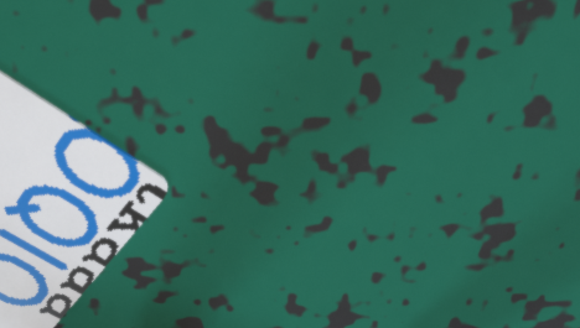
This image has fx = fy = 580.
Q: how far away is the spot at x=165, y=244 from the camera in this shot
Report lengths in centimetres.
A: Around 11.0 centimetres
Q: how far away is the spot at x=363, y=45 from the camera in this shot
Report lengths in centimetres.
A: Around 9.6 centimetres
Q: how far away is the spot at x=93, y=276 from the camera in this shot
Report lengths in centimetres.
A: Around 11.2 centimetres
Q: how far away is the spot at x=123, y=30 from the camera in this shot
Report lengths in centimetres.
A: Around 9.0 centimetres
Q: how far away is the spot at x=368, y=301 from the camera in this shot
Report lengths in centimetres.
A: Around 12.2 centimetres
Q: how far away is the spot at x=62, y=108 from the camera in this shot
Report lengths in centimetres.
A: Around 9.5 centimetres
